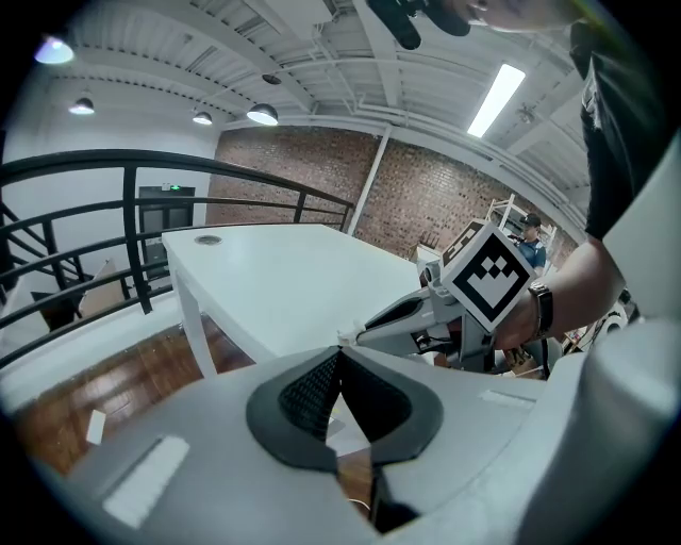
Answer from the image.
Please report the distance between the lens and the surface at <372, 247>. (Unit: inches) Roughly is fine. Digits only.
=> 33
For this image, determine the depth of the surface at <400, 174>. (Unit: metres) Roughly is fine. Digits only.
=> 2.57
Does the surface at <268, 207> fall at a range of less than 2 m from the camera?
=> no
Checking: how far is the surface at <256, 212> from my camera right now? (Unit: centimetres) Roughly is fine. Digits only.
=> 393
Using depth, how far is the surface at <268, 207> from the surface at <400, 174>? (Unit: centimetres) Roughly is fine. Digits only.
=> 316
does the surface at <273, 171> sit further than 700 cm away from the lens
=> no
